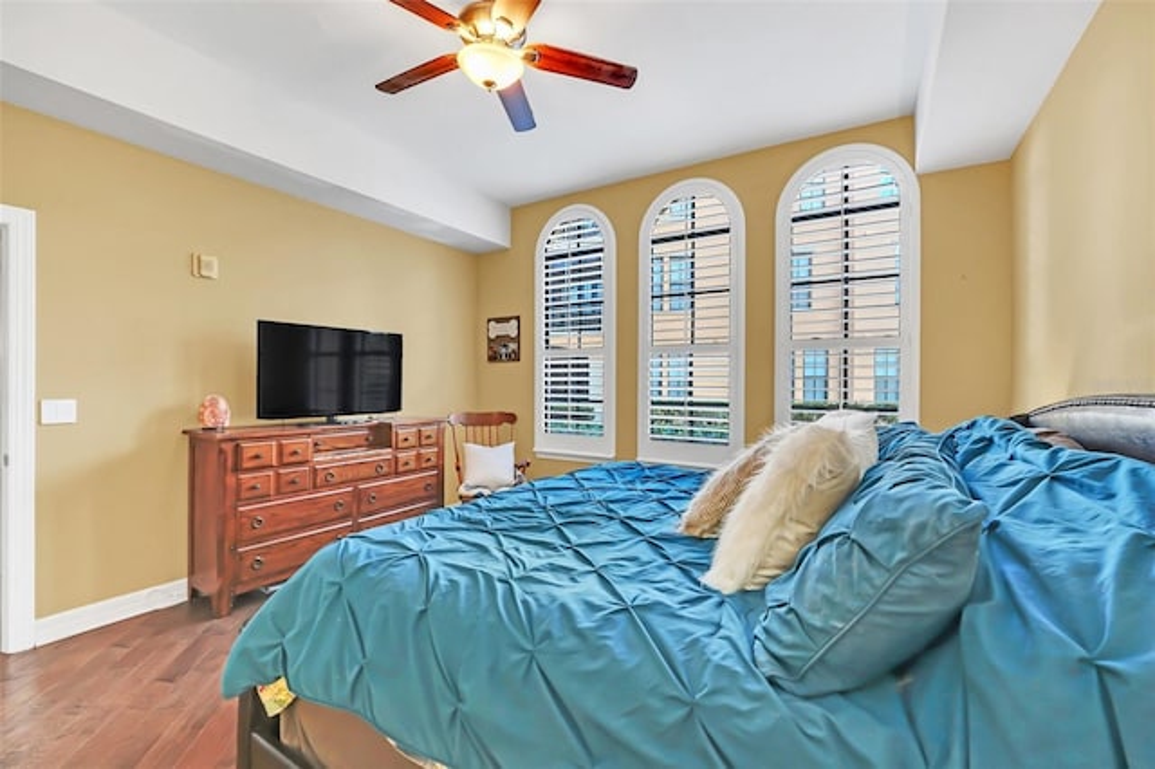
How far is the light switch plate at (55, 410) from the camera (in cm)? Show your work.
Edge pixels: (39, 412), (77, 412)
Real size: about 18.9 cm
Size in the image = 77 - 39 = 38 px
Focal length: about 530 px
Depth = focal length * real size / size in the image = 530 * 18.9 / 38 = 263.6 cm
